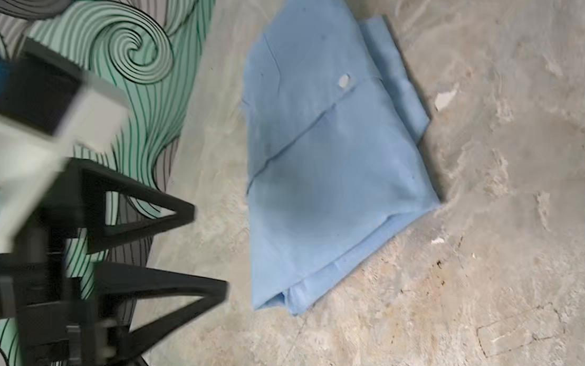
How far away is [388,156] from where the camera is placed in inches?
11.28

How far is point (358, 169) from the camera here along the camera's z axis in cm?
30.6

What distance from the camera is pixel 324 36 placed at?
0.370 metres

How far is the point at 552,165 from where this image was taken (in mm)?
203

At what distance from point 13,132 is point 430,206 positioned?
0.774ft

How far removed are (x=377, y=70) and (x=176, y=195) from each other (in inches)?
18.43

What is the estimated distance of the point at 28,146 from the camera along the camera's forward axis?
0.205 m

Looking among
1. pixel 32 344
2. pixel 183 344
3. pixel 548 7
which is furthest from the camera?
pixel 183 344

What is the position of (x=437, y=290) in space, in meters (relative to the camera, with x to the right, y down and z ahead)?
(0.109, 0.076, 0.246)

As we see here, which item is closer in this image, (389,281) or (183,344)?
(389,281)

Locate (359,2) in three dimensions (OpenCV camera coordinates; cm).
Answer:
(7.9, -18.7, 40.9)

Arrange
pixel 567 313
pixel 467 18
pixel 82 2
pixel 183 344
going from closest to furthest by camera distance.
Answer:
1. pixel 567 313
2. pixel 467 18
3. pixel 183 344
4. pixel 82 2

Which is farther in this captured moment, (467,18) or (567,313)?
(467,18)

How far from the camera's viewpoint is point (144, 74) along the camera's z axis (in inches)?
29.79

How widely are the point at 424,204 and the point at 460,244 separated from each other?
1.52 inches

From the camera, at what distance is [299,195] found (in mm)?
349

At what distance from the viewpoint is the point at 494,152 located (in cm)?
23.7

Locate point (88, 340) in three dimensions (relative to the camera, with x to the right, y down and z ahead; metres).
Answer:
(-0.097, 0.075, 0.200)

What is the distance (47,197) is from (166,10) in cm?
61.5

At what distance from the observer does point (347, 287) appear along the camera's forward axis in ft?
1.048

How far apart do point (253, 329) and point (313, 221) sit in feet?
0.538

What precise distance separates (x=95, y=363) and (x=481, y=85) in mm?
298

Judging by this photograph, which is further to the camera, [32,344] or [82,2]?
[82,2]
